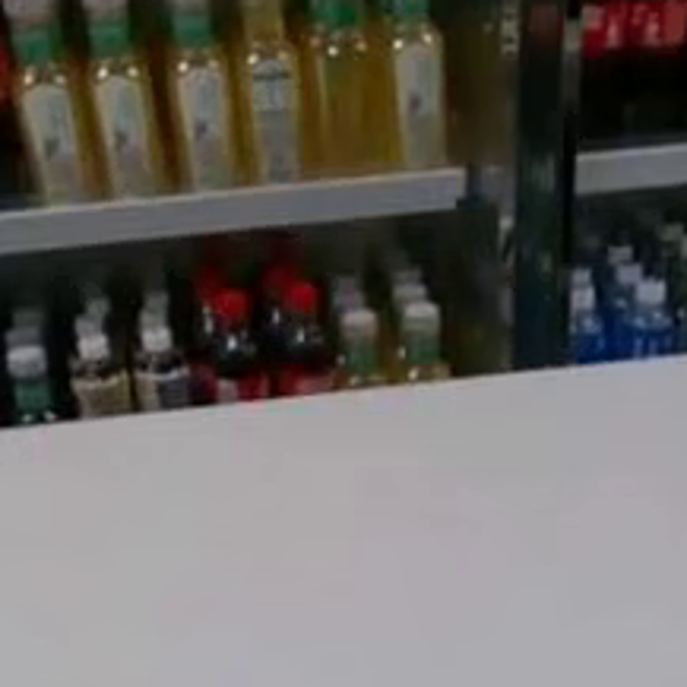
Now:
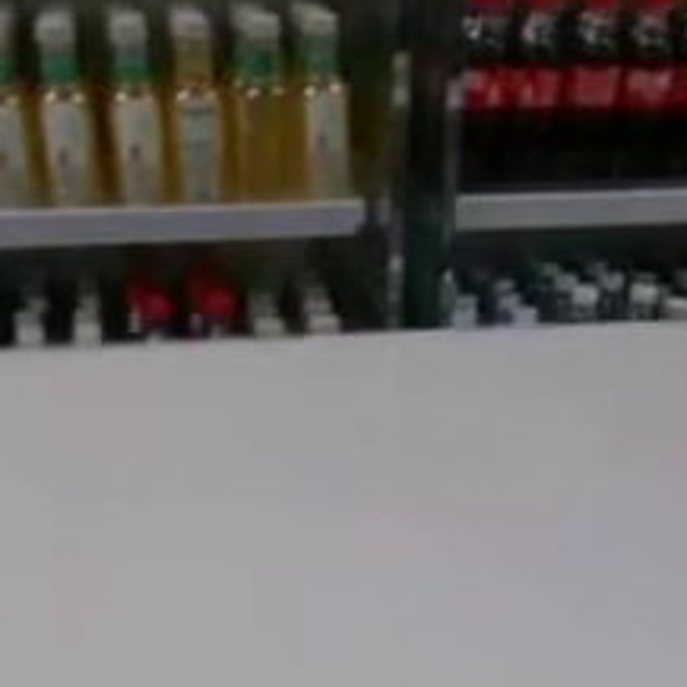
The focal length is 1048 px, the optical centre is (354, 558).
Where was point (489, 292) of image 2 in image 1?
[605, 264]
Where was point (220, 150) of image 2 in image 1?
[297, 120]
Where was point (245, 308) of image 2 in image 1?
[329, 300]
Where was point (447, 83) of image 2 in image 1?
[564, 24]
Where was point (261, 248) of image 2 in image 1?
[347, 225]
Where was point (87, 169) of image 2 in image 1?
[147, 152]
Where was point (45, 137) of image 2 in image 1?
[99, 119]
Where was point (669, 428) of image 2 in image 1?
out of view
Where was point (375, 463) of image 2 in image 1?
[625, 604]
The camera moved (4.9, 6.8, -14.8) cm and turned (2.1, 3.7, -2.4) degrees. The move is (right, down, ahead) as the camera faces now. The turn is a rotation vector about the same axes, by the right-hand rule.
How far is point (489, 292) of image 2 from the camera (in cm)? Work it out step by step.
In image 1: (605, 264)
Lens distortion: small
Corrected for the turn = (605, 264) rotated by (-2.1, -3.7, 2.4) degrees = (543, 318)
Shift in x = 543 - 489 = 54 px
Pixels from centre = 543 - 354 = 189 px
Depth = (focal length · move right - pixels from centre · move ahead) / shift = (1048 · 4.9 - 189 · (-14.8)) / 54 = (5135.2 - (-2797.2)) / 54 = 7932.4 / 54 = 146.9 cm
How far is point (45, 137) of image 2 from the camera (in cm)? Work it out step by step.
In image 1: (99, 119)
Lens distortion: small
Corrected for the turn = (99, 119) rotated by (-2.1, -3.7, 2.4) degrees = (48, 145)
Shift in y = 145 - 137 = 8 px, too small to triangulate
Estimated depth ≈ 116.3 cm
